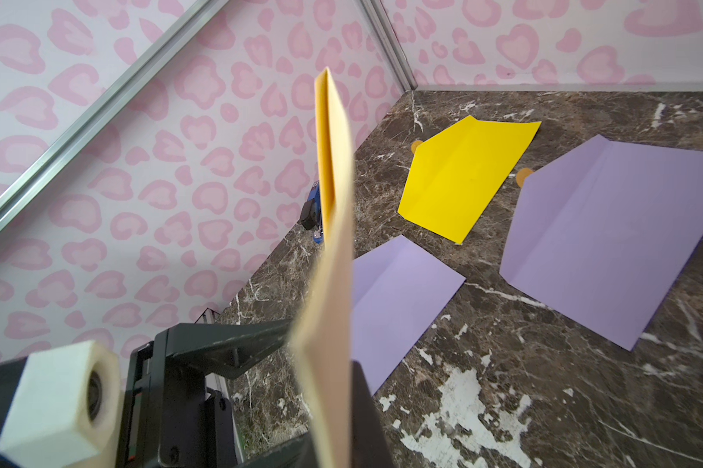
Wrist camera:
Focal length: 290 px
> Rotating the image by a half turn, which half holds the purple envelope at pixel (616, 211), right or left?
left
> Suppose the yellow envelope at pixel (464, 163) leans over sideways onto the purple envelope at pixel (616, 211). Which side of the yellow envelope at pixel (464, 163) should be propped, left or right, camera's view?
right
> Suppose the purple envelope at pixel (616, 211) were placed in the yellow envelope at pixel (464, 163)'s spot. Would it appear larger in the camera image than it does now?
no
